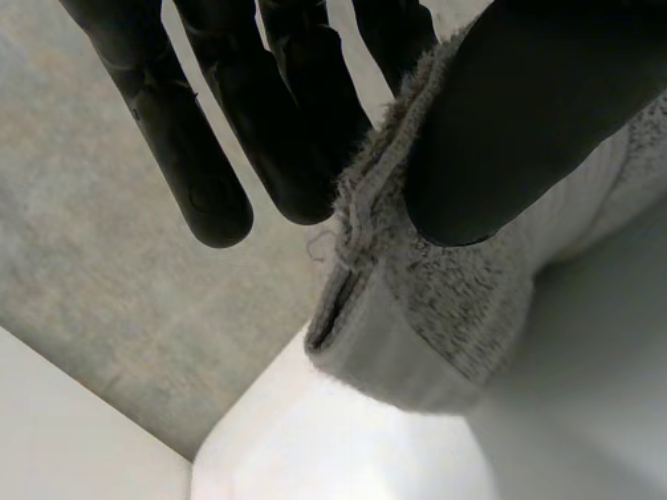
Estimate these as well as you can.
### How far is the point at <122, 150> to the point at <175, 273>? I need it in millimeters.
Roughly 162 mm in a straight line.

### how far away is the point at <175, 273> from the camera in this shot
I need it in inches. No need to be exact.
I'd say 26 in.

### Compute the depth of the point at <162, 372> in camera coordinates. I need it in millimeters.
Around 676 mm.

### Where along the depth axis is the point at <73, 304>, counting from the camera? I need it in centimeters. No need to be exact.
Around 64 cm.

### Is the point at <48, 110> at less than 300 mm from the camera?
No

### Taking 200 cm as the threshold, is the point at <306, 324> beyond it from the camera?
No

